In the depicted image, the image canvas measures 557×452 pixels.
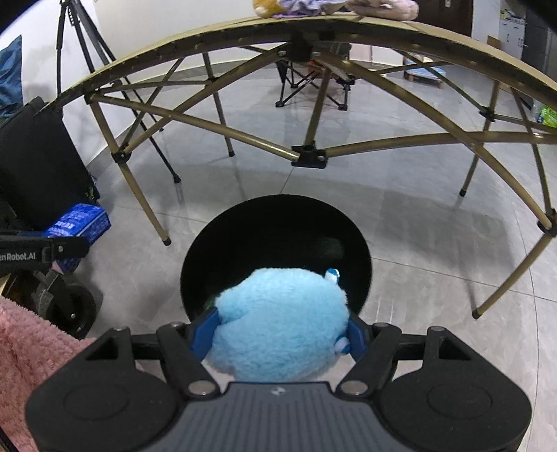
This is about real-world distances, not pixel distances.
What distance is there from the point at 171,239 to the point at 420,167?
83.6 centimetres

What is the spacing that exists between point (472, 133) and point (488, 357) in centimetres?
47.8

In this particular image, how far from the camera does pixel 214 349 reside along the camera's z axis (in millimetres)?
109

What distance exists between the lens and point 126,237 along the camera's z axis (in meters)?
0.727

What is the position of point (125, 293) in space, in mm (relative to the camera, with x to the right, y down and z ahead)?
(-413, 114, 602)

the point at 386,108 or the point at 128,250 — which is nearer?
the point at 128,250

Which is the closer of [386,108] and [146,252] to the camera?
[146,252]

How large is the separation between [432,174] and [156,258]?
0.908 m

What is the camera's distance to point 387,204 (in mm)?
678

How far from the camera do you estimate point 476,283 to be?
502 millimetres

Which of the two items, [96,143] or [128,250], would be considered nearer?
[128,250]

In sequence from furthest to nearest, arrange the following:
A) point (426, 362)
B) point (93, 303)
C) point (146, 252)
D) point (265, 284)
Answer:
1. point (146, 252)
2. point (93, 303)
3. point (265, 284)
4. point (426, 362)

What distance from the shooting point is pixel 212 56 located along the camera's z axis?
161.9cm

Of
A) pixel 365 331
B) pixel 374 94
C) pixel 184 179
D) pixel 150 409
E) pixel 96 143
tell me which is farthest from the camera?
pixel 374 94

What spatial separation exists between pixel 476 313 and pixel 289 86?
147.0 centimetres

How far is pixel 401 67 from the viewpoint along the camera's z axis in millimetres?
458

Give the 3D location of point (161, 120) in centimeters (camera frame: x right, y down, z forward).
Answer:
(-18.9, -20.9, 34.5)

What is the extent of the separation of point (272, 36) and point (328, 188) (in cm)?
56.3

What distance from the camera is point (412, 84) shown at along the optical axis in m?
1.305

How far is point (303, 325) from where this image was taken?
0.109 metres

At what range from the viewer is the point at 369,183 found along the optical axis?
0.738 metres

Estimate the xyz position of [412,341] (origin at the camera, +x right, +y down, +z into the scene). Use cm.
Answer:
(4.9, 3.4, 8.3)

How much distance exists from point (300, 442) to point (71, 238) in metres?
0.214
